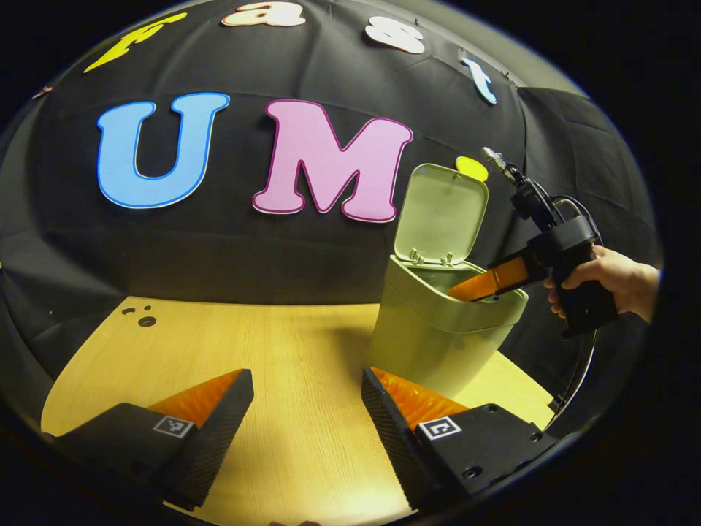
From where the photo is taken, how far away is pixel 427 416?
0.264 ft

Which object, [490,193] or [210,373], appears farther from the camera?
[490,193]

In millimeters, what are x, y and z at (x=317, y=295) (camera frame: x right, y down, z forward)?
(-91, 103, 642)

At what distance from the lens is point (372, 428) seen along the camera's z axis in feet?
1.02

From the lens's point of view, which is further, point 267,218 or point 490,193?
point 490,193

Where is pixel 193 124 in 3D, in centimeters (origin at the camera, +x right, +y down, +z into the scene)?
(-29.3, -32.6, 31.1)

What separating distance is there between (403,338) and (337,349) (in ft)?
0.75

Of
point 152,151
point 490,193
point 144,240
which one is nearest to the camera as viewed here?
point 152,151

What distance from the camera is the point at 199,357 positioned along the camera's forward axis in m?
0.37

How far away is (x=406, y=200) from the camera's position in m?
0.38

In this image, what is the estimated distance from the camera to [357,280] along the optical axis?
0.66 metres

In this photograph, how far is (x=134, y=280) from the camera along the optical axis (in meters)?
0.43

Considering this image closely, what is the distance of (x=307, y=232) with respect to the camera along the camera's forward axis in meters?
0.54

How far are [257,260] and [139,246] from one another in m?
0.32

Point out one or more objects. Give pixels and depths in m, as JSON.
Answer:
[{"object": "bin", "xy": [437, 343], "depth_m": 0.284}, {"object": "tabletop", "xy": [247, 343], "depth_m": 0.463}]

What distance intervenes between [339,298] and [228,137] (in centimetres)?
55.3

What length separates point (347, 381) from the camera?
0.42 metres

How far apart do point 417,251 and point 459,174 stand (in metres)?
0.18
